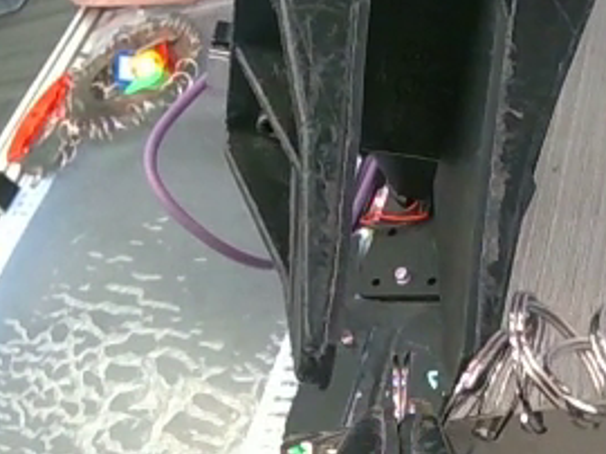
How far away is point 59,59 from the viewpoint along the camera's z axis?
1.026 m

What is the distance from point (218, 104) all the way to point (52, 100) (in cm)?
22.6

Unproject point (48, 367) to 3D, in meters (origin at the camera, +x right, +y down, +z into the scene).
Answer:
(-0.193, 0.109, 0.693)

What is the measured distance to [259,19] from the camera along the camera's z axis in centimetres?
19.5

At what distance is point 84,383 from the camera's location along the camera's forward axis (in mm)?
660

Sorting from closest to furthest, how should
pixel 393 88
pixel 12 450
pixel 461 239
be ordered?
pixel 461 239 < pixel 393 88 < pixel 12 450

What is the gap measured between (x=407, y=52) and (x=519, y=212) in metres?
0.058

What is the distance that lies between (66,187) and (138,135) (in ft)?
0.270

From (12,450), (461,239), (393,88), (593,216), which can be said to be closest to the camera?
(461,239)

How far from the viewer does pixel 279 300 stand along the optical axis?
2.008 ft

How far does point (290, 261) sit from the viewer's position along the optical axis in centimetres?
17.8

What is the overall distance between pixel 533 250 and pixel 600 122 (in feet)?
0.344

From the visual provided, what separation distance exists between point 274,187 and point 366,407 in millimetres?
338

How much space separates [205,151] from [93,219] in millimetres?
116

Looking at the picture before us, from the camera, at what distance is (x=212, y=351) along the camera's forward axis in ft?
2.010

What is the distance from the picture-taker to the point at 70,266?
76.5cm

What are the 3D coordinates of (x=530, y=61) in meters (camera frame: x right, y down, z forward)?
(0.041, -0.030, 0.160)

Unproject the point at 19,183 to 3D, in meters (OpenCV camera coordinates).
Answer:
(-0.268, -0.039, 0.891)

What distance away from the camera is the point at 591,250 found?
508mm

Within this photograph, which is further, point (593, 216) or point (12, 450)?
point (12, 450)

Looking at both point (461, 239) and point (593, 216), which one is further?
point (593, 216)

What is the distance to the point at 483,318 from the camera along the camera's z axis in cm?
15.4
